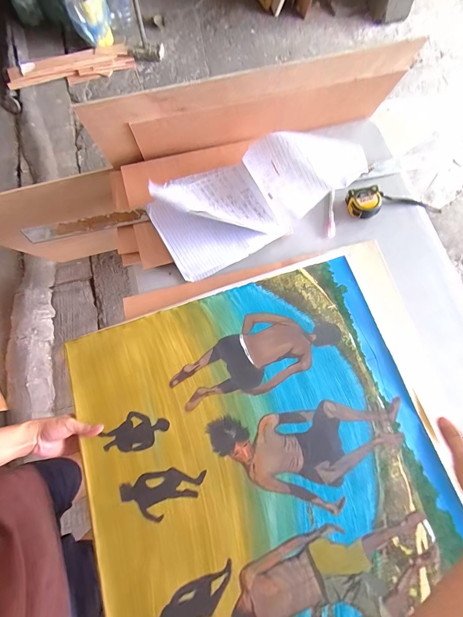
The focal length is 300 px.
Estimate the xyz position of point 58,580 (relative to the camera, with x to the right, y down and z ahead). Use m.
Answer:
(-0.280, 0.441, 0.482)

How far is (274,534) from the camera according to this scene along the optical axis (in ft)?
1.62

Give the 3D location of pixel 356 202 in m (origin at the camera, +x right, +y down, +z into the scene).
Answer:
(0.278, -0.236, 0.663)

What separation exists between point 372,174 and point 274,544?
2.571 ft

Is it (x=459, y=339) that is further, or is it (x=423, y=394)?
(x=459, y=339)

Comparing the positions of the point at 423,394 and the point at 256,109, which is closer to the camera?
the point at 423,394

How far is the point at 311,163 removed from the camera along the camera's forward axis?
0.57 m

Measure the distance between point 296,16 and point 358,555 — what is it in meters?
2.72

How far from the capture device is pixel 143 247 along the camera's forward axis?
67.6 centimetres

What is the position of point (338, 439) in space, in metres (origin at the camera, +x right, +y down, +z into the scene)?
(0.194, 0.238, 0.540)

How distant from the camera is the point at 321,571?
0.48 metres

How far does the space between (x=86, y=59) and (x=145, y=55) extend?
0.35 metres

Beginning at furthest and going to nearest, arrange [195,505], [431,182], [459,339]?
1. [431,182]
2. [459,339]
3. [195,505]

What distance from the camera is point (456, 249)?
4.798ft

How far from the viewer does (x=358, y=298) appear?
0.62 metres

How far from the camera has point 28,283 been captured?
4.522ft

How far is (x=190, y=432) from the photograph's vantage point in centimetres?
54.4

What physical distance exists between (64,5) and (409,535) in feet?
9.04

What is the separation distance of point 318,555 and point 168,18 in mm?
2672

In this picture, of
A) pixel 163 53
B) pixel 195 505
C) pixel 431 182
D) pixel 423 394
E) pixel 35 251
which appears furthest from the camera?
pixel 163 53

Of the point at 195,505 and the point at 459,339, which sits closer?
the point at 195,505

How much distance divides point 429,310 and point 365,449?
337 mm

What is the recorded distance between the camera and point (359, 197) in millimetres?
664
